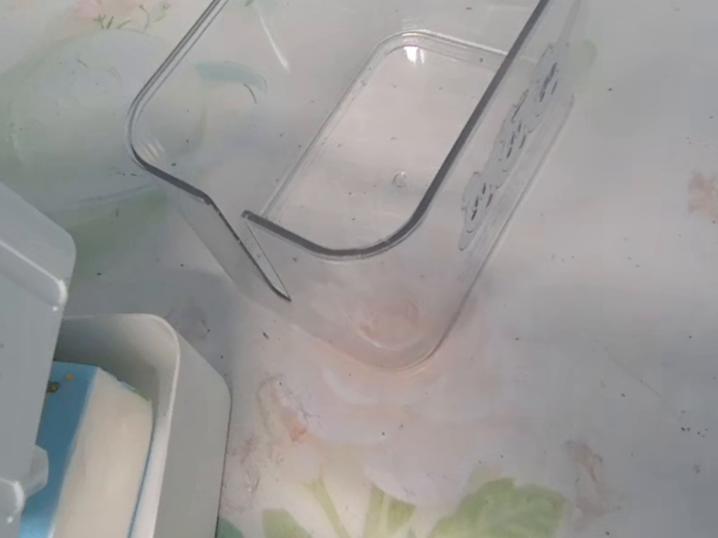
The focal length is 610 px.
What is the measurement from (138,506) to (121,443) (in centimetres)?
2.6

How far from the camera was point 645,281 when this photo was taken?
11.12 inches

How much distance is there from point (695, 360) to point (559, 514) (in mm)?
82

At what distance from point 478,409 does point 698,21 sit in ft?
0.740

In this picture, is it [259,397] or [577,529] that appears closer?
[577,529]

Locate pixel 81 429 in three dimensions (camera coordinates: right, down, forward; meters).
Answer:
(-0.104, 0.056, 0.217)

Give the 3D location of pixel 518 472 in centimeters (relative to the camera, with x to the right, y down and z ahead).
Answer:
(6.2, 7.7, 25.3)

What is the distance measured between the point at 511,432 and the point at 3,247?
20.1cm

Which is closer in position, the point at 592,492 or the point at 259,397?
the point at 592,492

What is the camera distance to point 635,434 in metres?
0.254

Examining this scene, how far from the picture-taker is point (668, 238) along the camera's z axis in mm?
290

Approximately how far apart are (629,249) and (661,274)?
0.016 m

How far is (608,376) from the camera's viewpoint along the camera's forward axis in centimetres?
26.6

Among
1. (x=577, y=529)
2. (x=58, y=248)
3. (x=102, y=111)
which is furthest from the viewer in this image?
(x=102, y=111)

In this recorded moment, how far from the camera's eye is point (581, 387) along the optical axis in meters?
0.265

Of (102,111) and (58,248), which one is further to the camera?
(102,111)

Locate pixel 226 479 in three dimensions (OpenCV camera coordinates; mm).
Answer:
(-60, 88, 267)

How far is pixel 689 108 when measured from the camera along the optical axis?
319 mm

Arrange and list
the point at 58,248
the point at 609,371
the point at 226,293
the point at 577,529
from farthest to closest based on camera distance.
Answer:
1. the point at 226,293
2. the point at 609,371
3. the point at 577,529
4. the point at 58,248

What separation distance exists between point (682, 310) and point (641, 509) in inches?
3.18

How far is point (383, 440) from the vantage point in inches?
10.45

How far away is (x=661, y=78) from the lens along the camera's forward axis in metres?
0.329

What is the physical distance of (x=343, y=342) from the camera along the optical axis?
0.902ft
